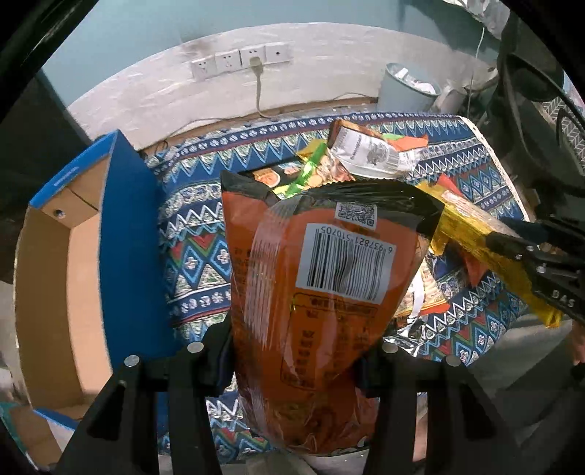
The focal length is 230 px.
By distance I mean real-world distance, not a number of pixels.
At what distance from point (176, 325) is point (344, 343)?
201 mm

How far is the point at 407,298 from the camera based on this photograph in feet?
0.560

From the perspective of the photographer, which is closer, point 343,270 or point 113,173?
point 343,270

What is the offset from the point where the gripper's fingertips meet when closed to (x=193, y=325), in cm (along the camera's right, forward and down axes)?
(-9.7, 6.7, 4.3)

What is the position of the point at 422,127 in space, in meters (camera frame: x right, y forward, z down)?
(0.236, 0.312, -0.214)

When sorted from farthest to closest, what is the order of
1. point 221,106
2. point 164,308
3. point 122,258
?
point 221,106 → point 164,308 → point 122,258

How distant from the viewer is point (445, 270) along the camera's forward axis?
0.799ft

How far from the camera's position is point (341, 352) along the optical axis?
0.233ft

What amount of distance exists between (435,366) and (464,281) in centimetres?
24.4

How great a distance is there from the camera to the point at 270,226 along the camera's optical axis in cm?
7.1

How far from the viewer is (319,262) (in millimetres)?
66

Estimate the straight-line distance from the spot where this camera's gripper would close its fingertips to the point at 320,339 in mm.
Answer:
62

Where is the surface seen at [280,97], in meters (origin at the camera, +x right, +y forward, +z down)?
(-0.041, 0.761, -0.599)

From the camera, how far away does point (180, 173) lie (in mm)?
257

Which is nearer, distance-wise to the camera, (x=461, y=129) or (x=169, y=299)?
(x=169, y=299)

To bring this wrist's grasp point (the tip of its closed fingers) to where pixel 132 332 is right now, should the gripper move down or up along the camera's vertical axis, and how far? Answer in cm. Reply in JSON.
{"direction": "down", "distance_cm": 3.4}

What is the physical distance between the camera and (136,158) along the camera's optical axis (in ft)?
0.703

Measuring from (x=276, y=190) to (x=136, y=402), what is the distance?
0.717 feet

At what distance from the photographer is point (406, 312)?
0.580 feet

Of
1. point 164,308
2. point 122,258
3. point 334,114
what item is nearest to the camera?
point 122,258

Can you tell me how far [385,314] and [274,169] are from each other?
21.8 centimetres

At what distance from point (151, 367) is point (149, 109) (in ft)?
2.952

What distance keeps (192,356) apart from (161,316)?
0.529ft

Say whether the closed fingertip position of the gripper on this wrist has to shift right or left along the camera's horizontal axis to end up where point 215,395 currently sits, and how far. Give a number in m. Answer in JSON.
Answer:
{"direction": "left", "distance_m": 0.026}

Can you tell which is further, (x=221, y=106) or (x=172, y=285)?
(x=221, y=106)

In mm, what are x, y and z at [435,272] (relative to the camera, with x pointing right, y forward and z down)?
(185, 243, 33)

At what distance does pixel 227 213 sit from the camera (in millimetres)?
78
